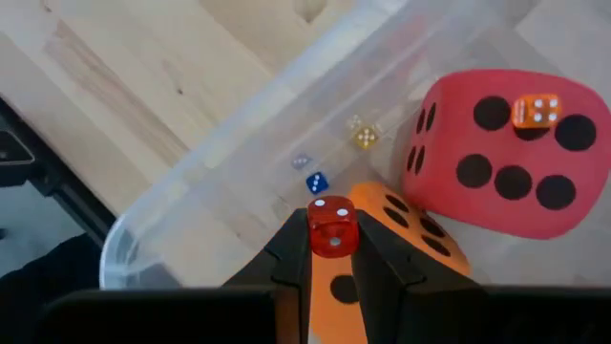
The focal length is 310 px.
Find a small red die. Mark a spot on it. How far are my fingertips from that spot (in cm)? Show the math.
Where the fingertips would meet: at (334, 223), depth ≈ 10.9 cm
Small red die: at (332, 226), depth ≈ 9.1 cm
Ahead = object depth - fingertip depth = 9.1 - 10.9 = -1.8 cm
Right of the fingertips ≈ -0.2 cm
Down from the fingertips ≈ -0.2 cm
Total distance = sqrt(ahead^2 + right^2 + down^2) = sqrt((-1.8)^2 + (-0.2)^2 + (-0.2)^2) = 1.8 cm
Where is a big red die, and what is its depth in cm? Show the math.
Location: (501, 157)
Edge pixels: (490, 228), (530, 72)
Size in pixels = sqrt((530 - 490)^2 + (228 - 72)^2) = 161 px
True size ≈ 7.7 cm
Depth = focal length * true size / size in pixels = 310 * 7.7 / 161 = 14.8 cm
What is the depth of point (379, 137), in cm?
23.9
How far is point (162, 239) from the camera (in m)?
0.273
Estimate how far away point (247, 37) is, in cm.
25.0
